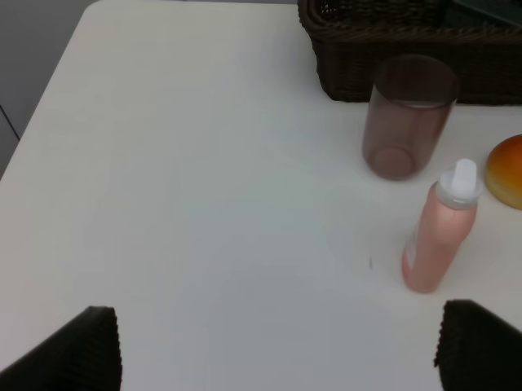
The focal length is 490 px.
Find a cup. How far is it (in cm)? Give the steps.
Position in the image: (407, 114)
Opposite edges: (396, 180), (422, 56)
Span in pixels = sqrt((422 - 396)^2 + (180 - 56)^2) = 127 px
True span ≈ 11.2 cm
Distance from the camera = focal length * true span / span in pixels = 490 * 11.2 / 127 = 43.2 cm
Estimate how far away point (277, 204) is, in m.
0.46
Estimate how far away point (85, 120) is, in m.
0.52
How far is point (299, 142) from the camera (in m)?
0.50
